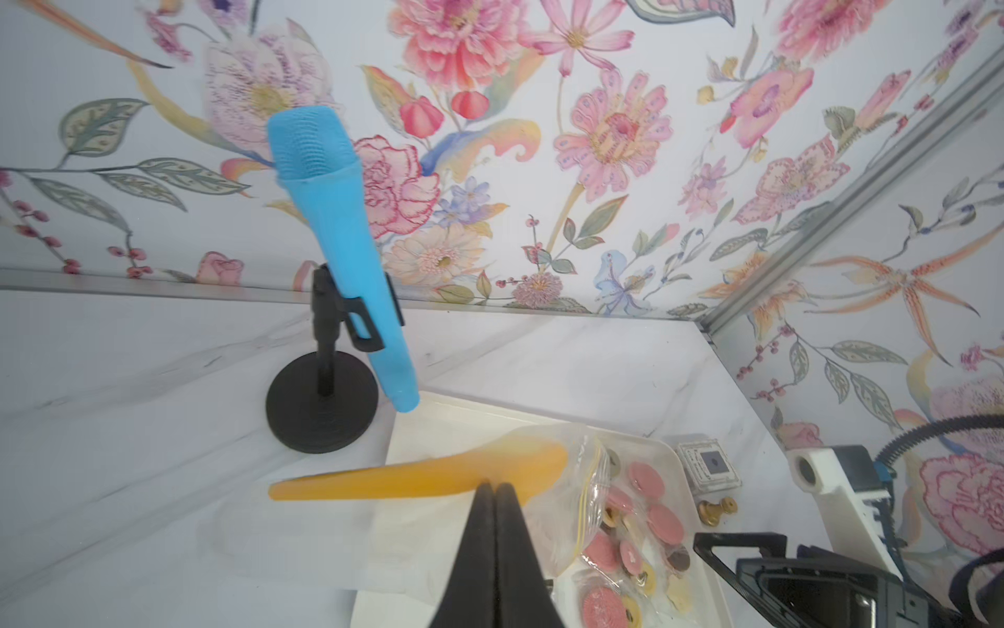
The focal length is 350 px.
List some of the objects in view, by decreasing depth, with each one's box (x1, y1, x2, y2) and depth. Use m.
small brass object: [698, 497, 738, 527]; 0.460 m
pink round disc: [628, 462, 665, 500]; 0.458 m
pink round disc: [606, 486, 634, 513]; 0.417 m
white tray: [350, 392, 733, 628]; 0.414 m
pink round disc: [584, 532, 619, 572]; 0.379 m
black microphone stand: [266, 264, 384, 454]; 0.377 m
pink round disc: [619, 541, 643, 576]; 0.377 m
blue microphone: [268, 106, 419, 412]; 0.197 m

